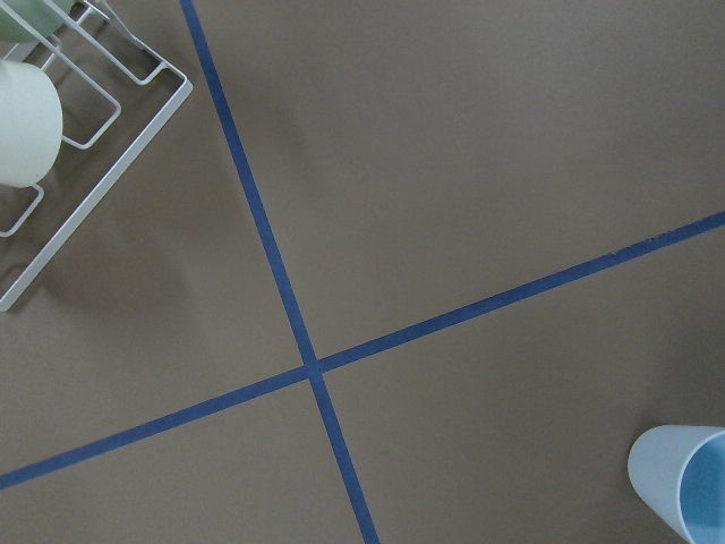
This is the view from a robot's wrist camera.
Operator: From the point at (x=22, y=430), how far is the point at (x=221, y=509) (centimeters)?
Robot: Close to 15.9 cm.
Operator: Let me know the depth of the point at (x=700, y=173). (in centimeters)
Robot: Close to 38.8 cm.
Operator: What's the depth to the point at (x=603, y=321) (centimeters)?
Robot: Maybe 37.8 cm.
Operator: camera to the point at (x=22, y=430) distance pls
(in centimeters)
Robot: Depth: 38.5 cm.
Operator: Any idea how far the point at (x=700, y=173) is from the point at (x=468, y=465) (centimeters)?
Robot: 27.3 cm
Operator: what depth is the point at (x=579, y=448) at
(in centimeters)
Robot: 36.8 cm from the camera.
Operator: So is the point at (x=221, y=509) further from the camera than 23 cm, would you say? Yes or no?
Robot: Yes.
